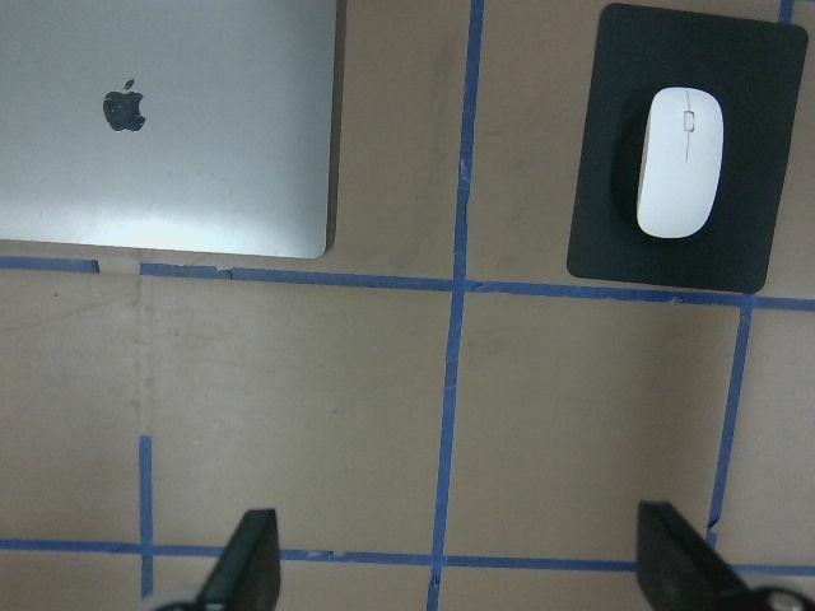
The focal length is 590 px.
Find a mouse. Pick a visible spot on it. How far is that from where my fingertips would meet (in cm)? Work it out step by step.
Where the fingertips would meet: at (453, 518), depth ≈ 16.0 cm
Mouse: at (680, 166), depth ≈ 43.6 cm
Forward = object depth - fingertip depth = 43.6 - 16.0 = 27.6 cm
Right of the fingertips ≈ 18.8 cm
Down from the fingertips ≈ -16.1 cm
Distance = √(forward² + right² + down²) = √(27.6² + 18.8² + (-16.1)²) = 37.1 cm
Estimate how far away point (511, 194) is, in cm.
46.2
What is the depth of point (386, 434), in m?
0.49
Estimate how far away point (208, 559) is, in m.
0.50
